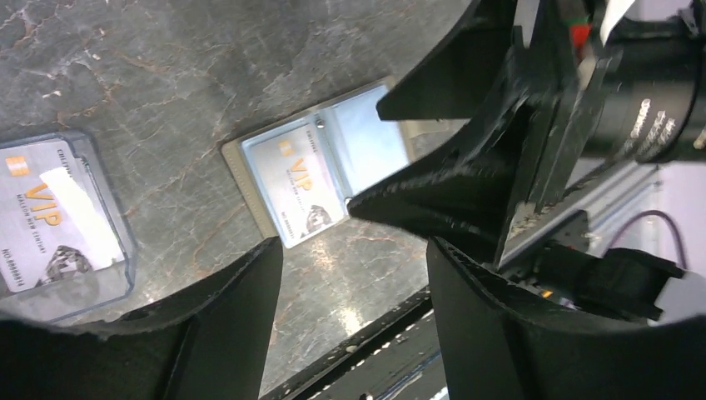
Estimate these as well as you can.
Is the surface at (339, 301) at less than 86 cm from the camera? yes
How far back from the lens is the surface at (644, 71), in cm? around 13.0 cm
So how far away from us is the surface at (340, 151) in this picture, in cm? around 30.4 cm
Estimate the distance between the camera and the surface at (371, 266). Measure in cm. around 35.7 cm
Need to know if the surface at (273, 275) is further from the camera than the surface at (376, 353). no
